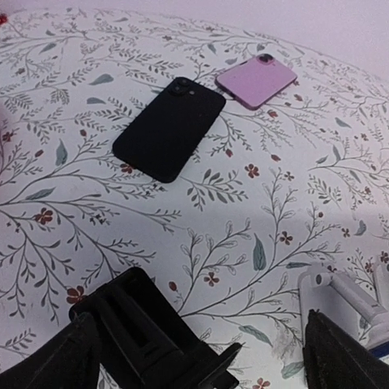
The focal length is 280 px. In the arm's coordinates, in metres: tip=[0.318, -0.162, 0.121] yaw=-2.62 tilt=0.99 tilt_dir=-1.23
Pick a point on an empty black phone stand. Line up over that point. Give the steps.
Empty black phone stand: pixel (147, 325)
Going straight down, the gripper lands at: (162, 332)
Error right in the picture ≈ -0.016 m
Error up in the picture ≈ 0.002 m
Picture right, in the arm's axes = (cos(yaw), sin(yaw)) = (cos(-2.62), sin(-2.62)) = (-0.867, -0.498)
Picture up, in the arm's axes = (-sin(yaw), cos(yaw)) = (0.498, -0.867)
Move = error right × picture right + error up × picture up = -0.016 × (-0.867, -0.498) + 0.002 × (0.498, -0.867) = (0.015, 0.006) m
Target = tip + move = (0.318, -0.162) + (0.015, 0.006) = (0.333, -0.156) m
Distance to move = √(0.015² + 0.006²) = 0.016 m
Lined up before moving (within 0.02 m)? 0.016 < 0.02, so yes
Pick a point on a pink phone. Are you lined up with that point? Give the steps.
Pink phone: pixel (256, 79)
Going straight down, the gripper lands at: (162, 332)
Error right in the picture ≈ 0.110 m
Error up in the picture ≈ 0.315 m
Picture right, in the arm's axes = (cos(yaw), sin(yaw)) = (cos(-2.62), sin(-2.62)) = (-0.867, -0.498)
Picture up, in the arm's axes = (-sin(yaw), cos(yaw)) = (0.498, -0.867)
Move = error right × picture right + error up × picture up = 0.110 × (-0.867, -0.498) + 0.315 × (0.498, -0.867) = (0.062, -0.328) m
Target = tip + move = (0.318, -0.162) + (0.062, -0.328) = (0.380, -0.490) m
Distance to move = √(0.062² + (-0.328)²) = 0.334 m
Lined up (within 0.02 m)? 0.334 ≥ 0.02, so no
